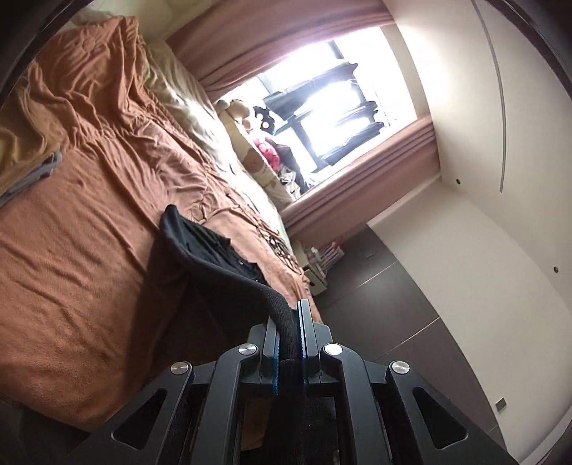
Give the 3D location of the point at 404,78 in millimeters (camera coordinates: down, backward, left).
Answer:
(-1586, -1371, -1093)

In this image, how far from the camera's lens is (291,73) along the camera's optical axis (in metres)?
1.68

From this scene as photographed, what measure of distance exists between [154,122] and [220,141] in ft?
1.78

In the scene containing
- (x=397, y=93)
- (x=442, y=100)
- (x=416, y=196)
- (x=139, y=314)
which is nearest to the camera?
(x=139, y=314)

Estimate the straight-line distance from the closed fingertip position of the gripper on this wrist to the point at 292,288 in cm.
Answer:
86.9

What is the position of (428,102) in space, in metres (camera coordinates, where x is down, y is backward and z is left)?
(-1.385, -1.406, -1.334)

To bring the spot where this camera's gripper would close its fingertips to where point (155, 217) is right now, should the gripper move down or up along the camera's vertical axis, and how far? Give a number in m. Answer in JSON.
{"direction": "up", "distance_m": 0.108}

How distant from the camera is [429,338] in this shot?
4.478ft

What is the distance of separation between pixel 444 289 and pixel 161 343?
199.0cm

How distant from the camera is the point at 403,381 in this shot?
57 mm

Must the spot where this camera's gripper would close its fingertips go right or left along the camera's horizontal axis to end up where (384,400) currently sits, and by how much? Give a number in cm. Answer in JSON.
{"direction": "right", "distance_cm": 3.5}

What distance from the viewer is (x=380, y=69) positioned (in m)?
1.59

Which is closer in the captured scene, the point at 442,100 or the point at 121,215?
the point at 121,215

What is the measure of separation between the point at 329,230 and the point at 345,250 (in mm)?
309

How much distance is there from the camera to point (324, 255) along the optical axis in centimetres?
220.8

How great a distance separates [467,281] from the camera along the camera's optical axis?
4.660 feet

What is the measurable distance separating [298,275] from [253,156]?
1110 mm

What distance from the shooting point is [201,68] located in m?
1.07

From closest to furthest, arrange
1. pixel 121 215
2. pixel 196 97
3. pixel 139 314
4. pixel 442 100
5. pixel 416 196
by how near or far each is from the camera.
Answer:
pixel 139 314 → pixel 121 215 → pixel 196 97 → pixel 442 100 → pixel 416 196

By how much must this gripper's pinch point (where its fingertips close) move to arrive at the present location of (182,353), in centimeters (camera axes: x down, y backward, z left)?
(12.3, -14.7, 15.7)

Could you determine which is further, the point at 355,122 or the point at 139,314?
the point at 355,122

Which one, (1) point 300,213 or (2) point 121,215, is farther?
(1) point 300,213

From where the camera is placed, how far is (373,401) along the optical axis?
5.1 cm

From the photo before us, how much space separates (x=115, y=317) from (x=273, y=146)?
1.99 meters

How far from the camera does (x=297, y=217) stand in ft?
6.65

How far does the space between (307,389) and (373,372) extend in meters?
0.03

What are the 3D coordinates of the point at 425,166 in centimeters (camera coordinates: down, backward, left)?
(-92.4, -198.6, -155.7)
